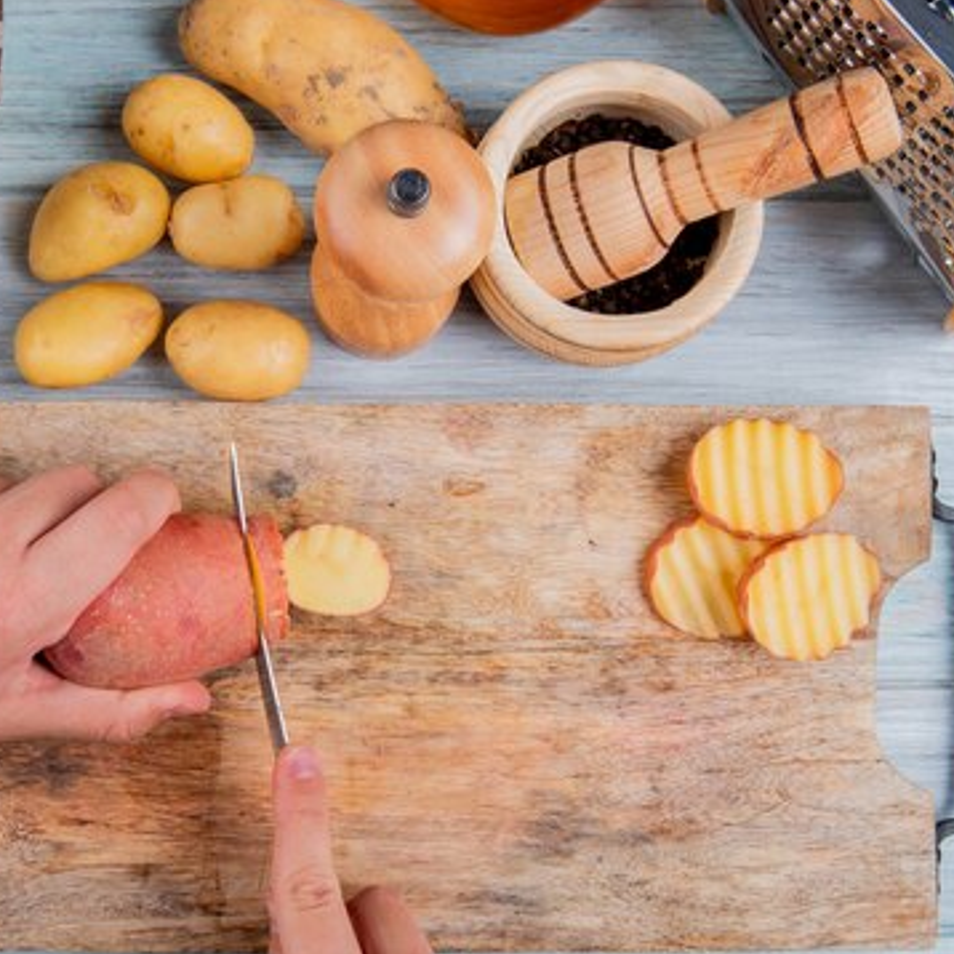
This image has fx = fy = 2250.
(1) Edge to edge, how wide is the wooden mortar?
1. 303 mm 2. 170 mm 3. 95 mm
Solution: 3
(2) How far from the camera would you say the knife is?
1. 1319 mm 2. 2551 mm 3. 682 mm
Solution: 3
